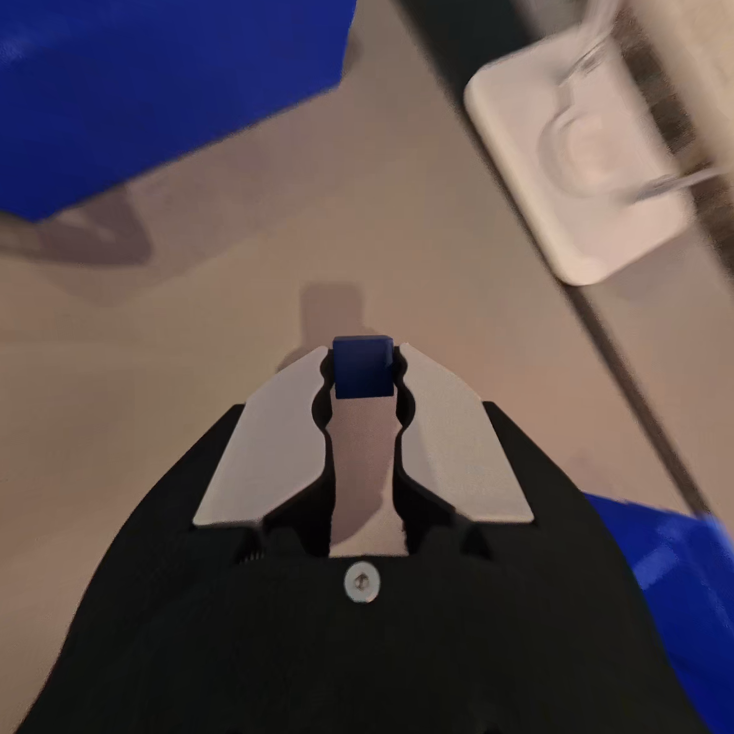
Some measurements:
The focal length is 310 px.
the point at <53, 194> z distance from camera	21.1 cm
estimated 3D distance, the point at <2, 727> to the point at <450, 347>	40.7 cm
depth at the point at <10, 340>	21.8 cm
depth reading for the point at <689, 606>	22.8 cm
